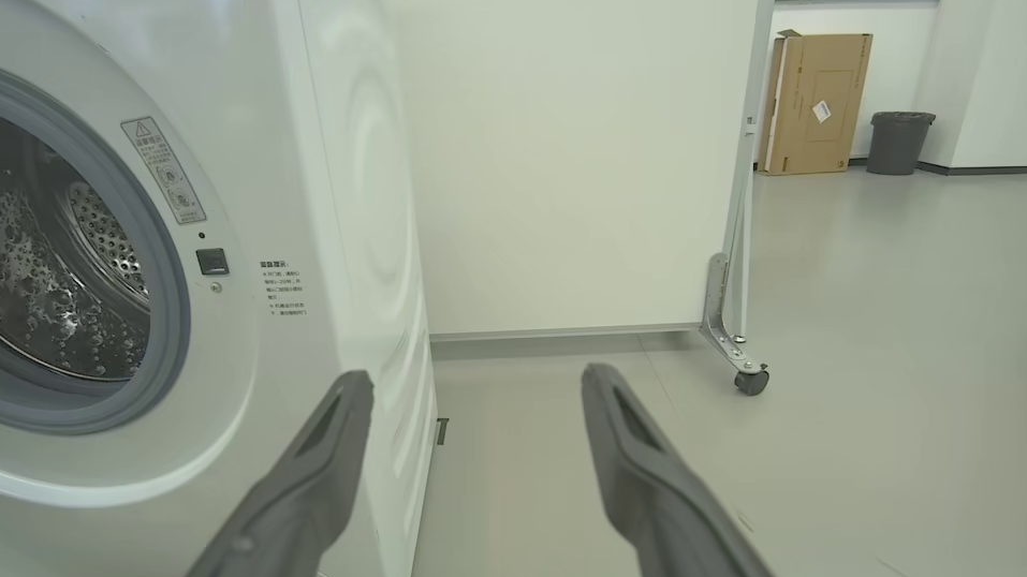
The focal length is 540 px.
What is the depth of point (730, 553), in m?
0.071
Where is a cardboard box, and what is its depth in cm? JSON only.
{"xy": [813, 100], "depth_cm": 248.7}
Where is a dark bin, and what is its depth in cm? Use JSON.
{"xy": [898, 142], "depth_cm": 258.9}
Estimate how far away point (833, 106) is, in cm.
250.2
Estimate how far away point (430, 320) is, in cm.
112.0
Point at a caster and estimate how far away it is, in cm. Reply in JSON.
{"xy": [750, 379], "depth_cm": 97.5}
